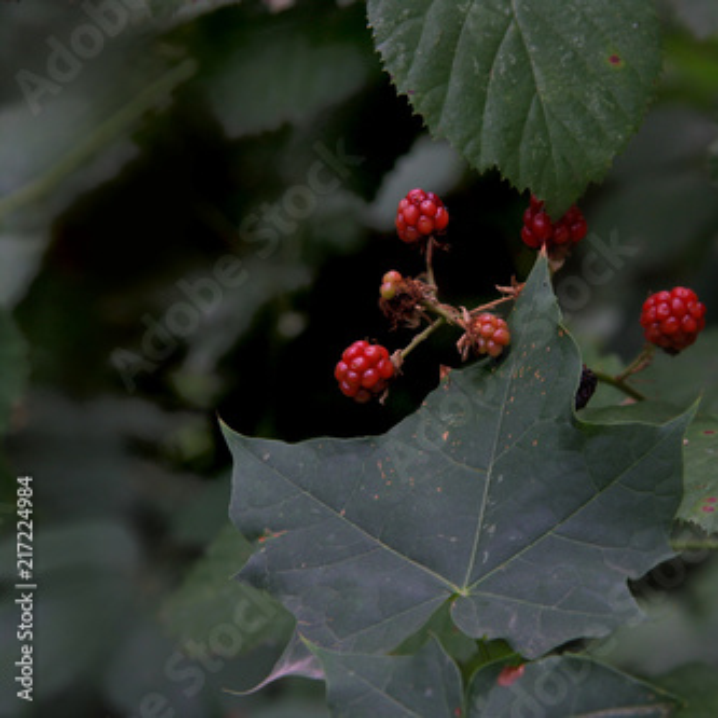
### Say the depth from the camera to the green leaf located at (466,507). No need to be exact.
31 cm.

